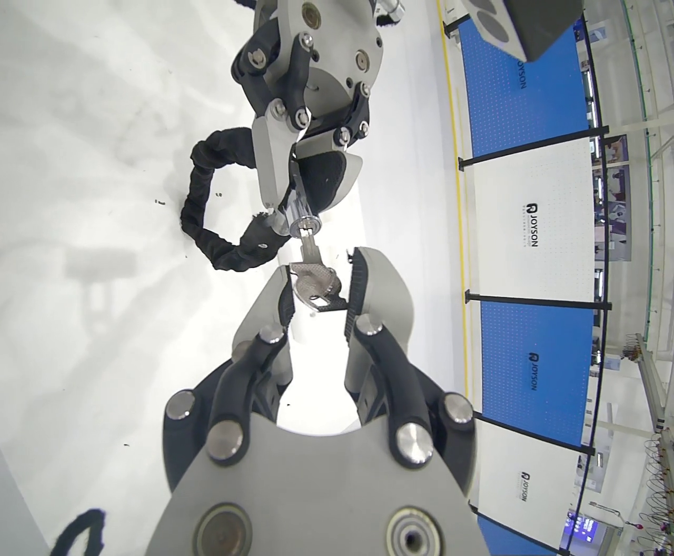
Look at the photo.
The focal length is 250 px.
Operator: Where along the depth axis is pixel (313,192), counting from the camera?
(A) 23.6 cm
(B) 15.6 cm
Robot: B
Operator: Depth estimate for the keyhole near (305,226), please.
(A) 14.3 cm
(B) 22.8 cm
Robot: A
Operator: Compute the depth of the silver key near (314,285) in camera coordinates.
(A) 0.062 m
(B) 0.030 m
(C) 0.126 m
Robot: C
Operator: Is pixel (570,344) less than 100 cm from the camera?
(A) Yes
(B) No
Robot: B
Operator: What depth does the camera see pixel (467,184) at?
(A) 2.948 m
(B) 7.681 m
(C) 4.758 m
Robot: A
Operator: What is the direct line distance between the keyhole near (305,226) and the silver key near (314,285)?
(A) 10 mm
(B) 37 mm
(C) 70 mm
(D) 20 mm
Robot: B
